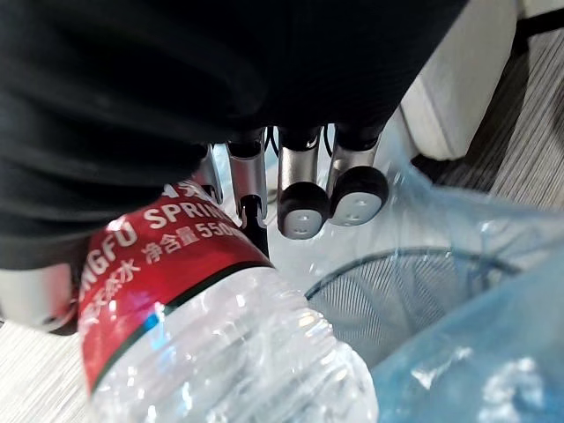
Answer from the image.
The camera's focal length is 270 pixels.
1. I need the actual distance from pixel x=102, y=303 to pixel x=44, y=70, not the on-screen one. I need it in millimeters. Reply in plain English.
The estimated distance from pixel x=44, y=70 to pixel x=102, y=303 is 55 mm.
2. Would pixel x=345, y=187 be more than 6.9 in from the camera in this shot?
no
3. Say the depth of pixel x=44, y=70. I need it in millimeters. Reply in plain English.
Along the camera's viewing axis, pixel x=44, y=70 is 38 mm out.
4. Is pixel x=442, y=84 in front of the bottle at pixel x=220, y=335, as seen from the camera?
no
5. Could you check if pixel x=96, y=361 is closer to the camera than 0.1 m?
yes
